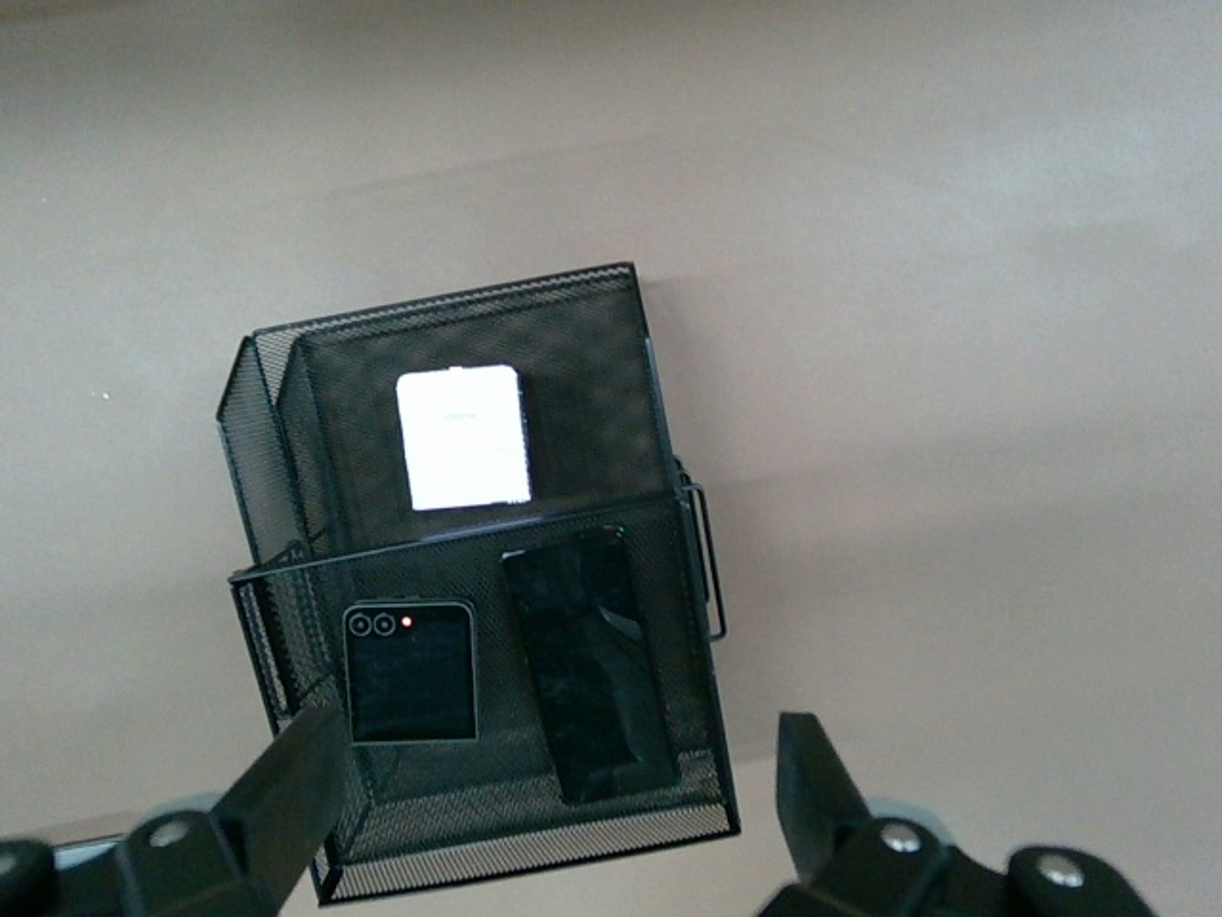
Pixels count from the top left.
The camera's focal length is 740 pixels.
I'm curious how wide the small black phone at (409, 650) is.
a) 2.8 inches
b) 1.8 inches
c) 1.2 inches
a
